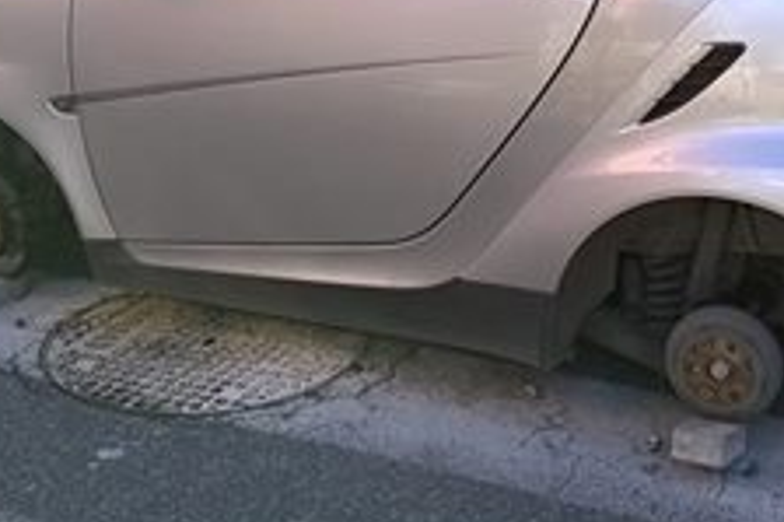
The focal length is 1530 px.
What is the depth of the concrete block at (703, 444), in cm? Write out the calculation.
Endpoints: (669, 439), (747, 450)
Physical size ≈ 17.4 cm
Apparent size = √((747 - 669)² + (450 - 439)²) = 79 px
Distance from the camera = focal length × physical size / apparent size = 1530 × 17.4 / 79 = 337.0 cm
